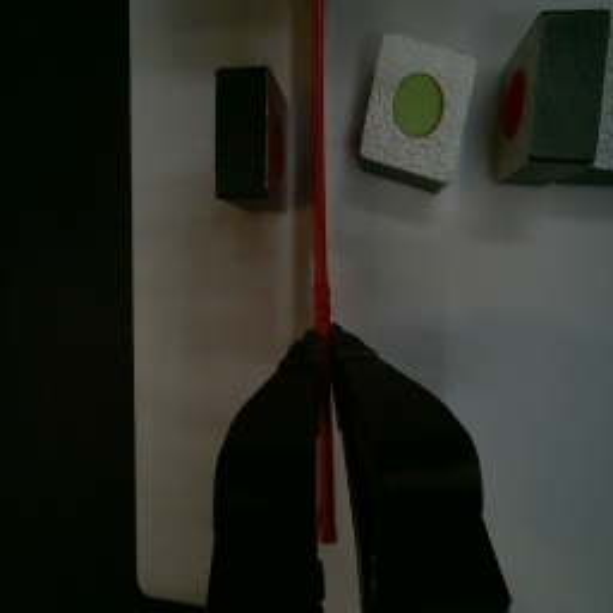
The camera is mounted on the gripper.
(1) Check: the surface at (27, 192) nearer than 40 centimeters to camera?
[a] Yes [b] No
Solution: [a]
(2) How long would a straight line from the surface at (152, 563) to the surface at (427, 99) be?
[a] 38 centimeters [b] 12 centimeters [c] 21 centimeters [d] 6 centimeters
Solution: [c]
(3) Is the surface at (427, 99) farther from the camera than the surface at (106, 216), or is it the other way around?
[a] the surface at (106, 216) [b] the surface at (427, 99)
Solution: [a]
(4) What's the distance from my viewpoint to the surface at (595, 585)?
[a] 8 centimeters [b] 4 centimeters [c] 34 centimeters [d] 16 centimeters
Solution: [d]
(5) Estimate the camera's range to the surface at (334, 243).
[a] 8 centimeters [b] 17 centimeters
Solution: [b]
(6) Where along the depth axis is the surface at (152, 563), counting from the camera?
[a] 28 centimeters [b] 20 centimeters
Solution: [b]
(7) What distance separates the surface at (99, 116) from the camera?
[a] 33 centimeters [b] 10 centimeters [c] 18 centimeters
Solution: [c]
